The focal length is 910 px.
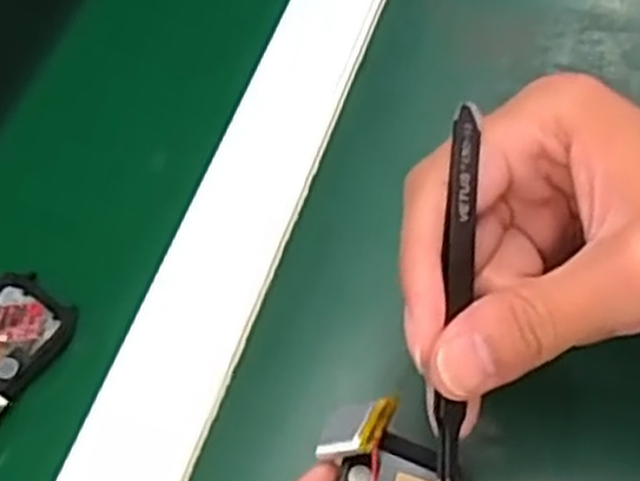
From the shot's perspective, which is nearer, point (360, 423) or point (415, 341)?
point (415, 341)

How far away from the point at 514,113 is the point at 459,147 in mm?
20

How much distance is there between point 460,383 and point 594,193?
0.065 m

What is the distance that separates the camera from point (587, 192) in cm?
24.6

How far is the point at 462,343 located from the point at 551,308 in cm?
2.5

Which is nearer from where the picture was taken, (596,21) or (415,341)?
(415,341)

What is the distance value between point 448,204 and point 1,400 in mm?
169

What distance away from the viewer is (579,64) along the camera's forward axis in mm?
377

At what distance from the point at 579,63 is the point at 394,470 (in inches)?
7.85

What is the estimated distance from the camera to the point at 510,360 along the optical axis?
0.235 metres

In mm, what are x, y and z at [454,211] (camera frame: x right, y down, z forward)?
(36, -8, 244)

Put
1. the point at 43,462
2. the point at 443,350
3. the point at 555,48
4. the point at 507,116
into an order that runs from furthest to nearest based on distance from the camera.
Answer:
the point at 555,48
the point at 43,462
the point at 507,116
the point at 443,350

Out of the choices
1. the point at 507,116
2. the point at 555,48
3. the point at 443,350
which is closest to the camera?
the point at 443,350

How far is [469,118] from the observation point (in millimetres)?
248

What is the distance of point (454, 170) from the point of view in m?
0.247

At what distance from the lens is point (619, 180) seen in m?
0.243

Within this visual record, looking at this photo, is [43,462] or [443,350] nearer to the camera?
[443,350]

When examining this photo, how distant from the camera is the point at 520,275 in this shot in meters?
0.267

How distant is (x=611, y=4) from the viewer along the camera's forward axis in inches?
15.38

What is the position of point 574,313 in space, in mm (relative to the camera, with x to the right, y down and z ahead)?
(66, 19, 231)

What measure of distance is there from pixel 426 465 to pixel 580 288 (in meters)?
0.076

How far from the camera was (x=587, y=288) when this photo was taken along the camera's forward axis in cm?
22.8

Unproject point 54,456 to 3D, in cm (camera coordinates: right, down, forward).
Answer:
(-9.2, 7.5, 32.9)
